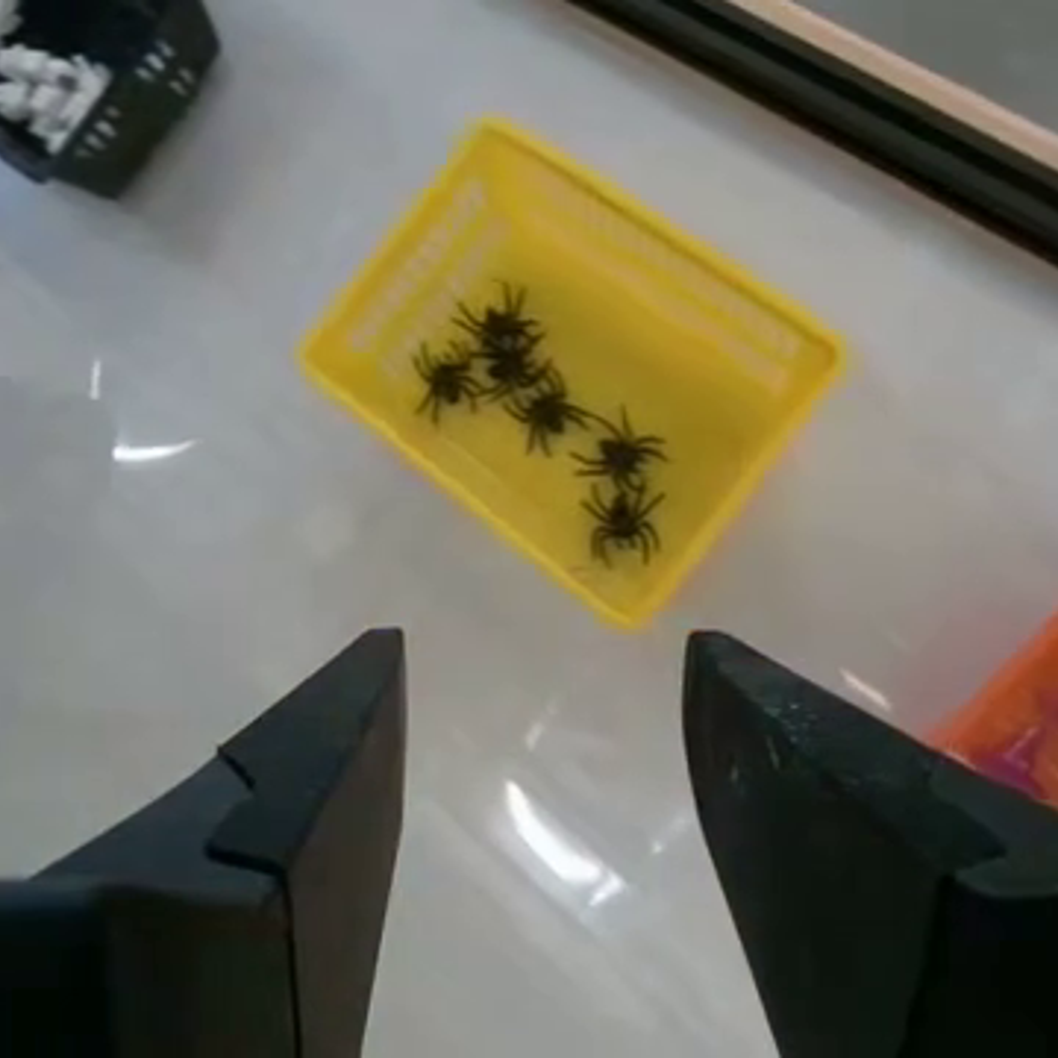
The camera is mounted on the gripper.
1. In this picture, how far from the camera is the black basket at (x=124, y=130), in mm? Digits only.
420
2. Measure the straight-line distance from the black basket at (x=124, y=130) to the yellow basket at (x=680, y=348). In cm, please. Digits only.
26.4
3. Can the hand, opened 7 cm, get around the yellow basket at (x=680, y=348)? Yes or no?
no
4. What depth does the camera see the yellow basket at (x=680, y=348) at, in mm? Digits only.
352
